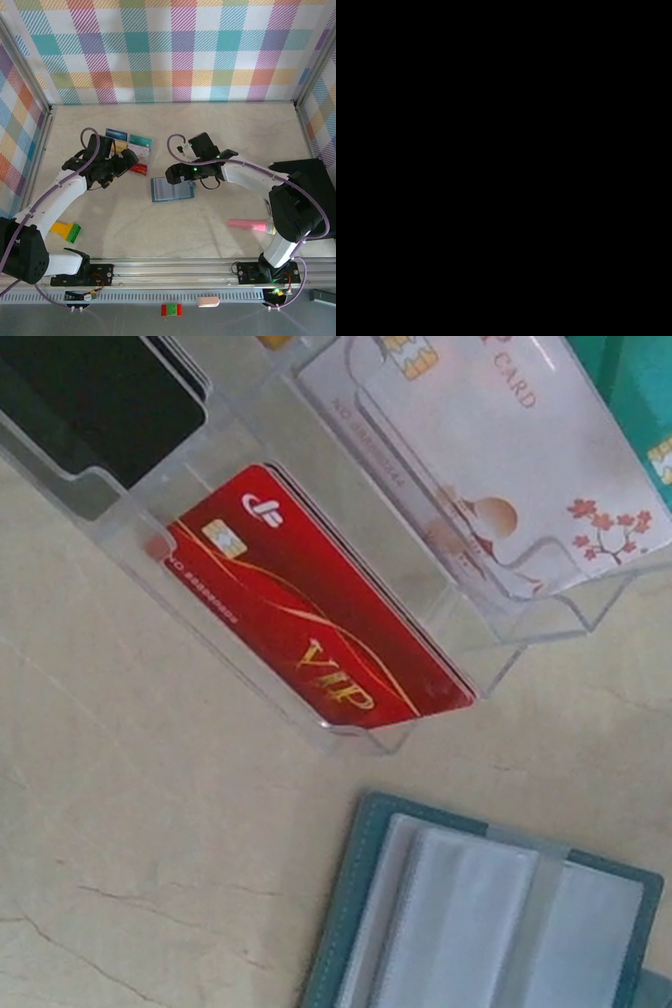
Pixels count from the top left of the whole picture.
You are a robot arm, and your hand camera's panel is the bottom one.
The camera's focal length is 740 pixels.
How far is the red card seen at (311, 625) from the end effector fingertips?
Approximately 5 inches.
